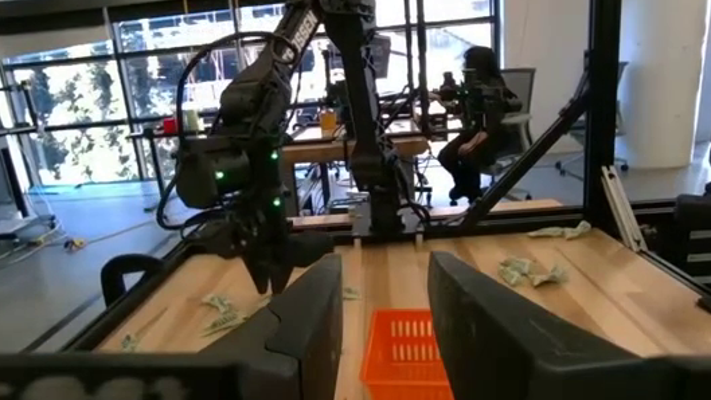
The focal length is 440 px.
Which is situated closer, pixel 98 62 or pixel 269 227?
pixel 269 227

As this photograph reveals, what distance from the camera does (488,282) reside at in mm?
86

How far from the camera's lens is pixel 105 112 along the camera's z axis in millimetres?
4558

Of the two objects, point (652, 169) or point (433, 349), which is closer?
point (433, 349)

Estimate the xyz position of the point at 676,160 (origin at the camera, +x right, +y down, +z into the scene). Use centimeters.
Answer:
(276.8, -34.1, 374.8)

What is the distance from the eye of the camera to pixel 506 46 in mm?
4045

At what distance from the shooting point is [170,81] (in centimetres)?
451.7

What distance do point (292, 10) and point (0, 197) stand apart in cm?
450.0

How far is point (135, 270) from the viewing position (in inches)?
27.36

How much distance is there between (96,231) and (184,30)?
2211 millimetres

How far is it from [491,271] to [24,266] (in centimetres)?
383.9

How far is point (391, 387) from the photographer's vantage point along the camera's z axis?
1.079ft

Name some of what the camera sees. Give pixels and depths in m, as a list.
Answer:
- bin (410, 352): 0.433 m

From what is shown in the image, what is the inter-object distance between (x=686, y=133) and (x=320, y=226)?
4066 millimetres

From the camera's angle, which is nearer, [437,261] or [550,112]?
[437,261]

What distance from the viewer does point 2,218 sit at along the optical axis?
382.2 cm

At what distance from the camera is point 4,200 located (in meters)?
3.87

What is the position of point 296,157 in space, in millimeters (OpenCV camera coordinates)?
(-279, -198, 2043)
